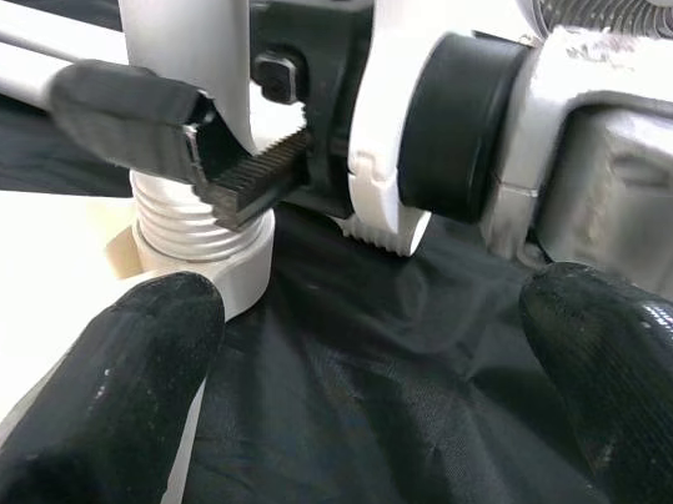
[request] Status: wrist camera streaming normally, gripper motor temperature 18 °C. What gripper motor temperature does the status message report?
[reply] 18 °C
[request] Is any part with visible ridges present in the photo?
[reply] Yes, there is.
[request] what is distance of the spot at (632,336) to the camera
[reply] approx. 2.7 in
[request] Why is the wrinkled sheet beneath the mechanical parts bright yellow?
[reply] The wrinkled sheet is black, not bright yellow.
[request] Depth order question: does the point seen at (195,226) come after the spot at (110,81) going away from the camera?
[reply] yes
[request] Estimate the distance from the camera to the spot at (53,387).
[reply] approx. 2.4 in
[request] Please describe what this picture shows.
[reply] The picture shows two dark gripper fingertips in front of a black, wrinkled surface, with a ridged white cylindrical part, a black toothed part and white, black and silver mechanical components behind them.
